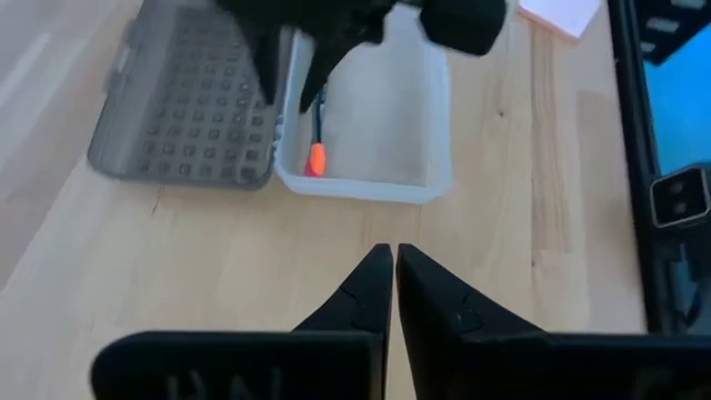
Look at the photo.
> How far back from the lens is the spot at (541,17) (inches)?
15.7
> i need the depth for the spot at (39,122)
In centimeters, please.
29.9
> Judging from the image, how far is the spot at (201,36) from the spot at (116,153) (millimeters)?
139
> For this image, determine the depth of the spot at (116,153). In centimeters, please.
27.7
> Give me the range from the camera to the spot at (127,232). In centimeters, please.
27.1
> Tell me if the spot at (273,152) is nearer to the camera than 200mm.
no
